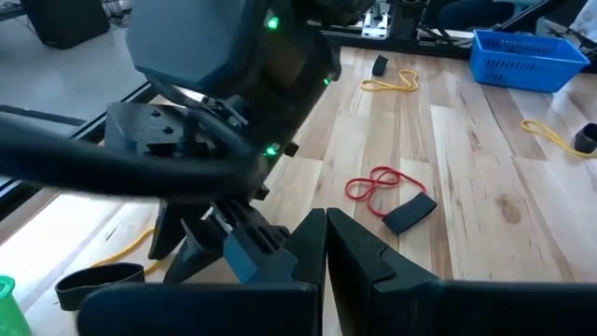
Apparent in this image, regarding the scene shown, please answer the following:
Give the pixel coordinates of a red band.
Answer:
(374, 186)

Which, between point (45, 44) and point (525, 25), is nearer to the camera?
point (525, 25)

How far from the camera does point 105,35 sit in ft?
10.04

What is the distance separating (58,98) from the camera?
2145mm

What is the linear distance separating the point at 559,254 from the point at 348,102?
0.30 meters

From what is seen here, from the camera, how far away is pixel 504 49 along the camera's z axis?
1.811 feet

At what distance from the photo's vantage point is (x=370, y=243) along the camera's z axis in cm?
7.6

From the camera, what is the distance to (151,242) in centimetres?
24.2

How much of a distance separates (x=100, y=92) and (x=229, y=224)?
2569 millimetres

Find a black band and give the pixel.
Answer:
[410,213]

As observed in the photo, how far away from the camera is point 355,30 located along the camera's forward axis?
2.160ft

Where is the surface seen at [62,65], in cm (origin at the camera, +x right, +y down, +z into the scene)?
(-201.8, -88.7, 253.1)

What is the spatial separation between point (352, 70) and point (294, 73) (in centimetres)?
41.9

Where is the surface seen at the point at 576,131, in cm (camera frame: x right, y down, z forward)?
(37.8, -5.4, 41.0)

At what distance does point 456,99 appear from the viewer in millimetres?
472

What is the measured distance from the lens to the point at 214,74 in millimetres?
116

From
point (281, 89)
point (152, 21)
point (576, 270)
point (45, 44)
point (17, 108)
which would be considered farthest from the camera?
point (45, 44)

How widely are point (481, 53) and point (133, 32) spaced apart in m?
0.53

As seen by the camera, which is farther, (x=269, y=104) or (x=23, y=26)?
(x=23, y=26)
